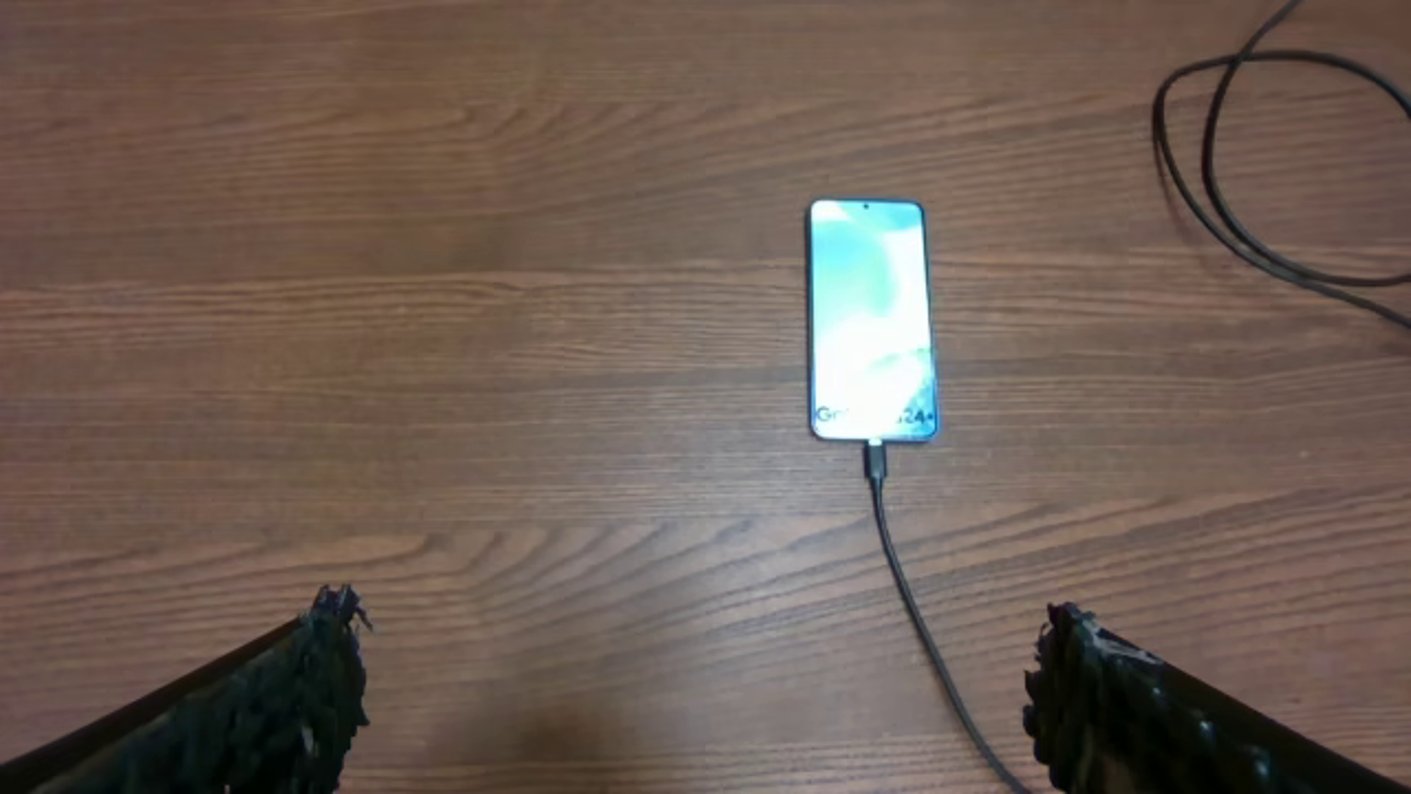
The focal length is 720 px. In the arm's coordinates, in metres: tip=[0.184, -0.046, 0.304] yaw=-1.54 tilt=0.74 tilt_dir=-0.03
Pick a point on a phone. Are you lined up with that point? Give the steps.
Phone: pixel (874, 393)
Spot straight below the gripper: (674, 616)
Error right in the image: about 0.118 m
Error up in the image: about 0.129 m
Image right, in the arm's axes = (cos(yaw), sin(yaw)) = (cos(-1.54), sin(-1.54)) = (0.031, -1.000)
Image up, in the arm's axes = (-sin(yaw), cos(yaw)) = (1.000, 0.031)
Move = error right * image right + error up * image up = 0.118 * (0.031, -1.000) + 0.129 * (1.000, 0.031) = (0.133, -0.114) m
Target = tip + move = (0.184, -0.046) + (0.133, -0.114) = (0.317, -0.160) m
Distance to move = sqrt(0.133^2 + (-0.114)^2) = 0.175 m
Lined up (within 0.02 m)? 0.175 >= 0.02, so no
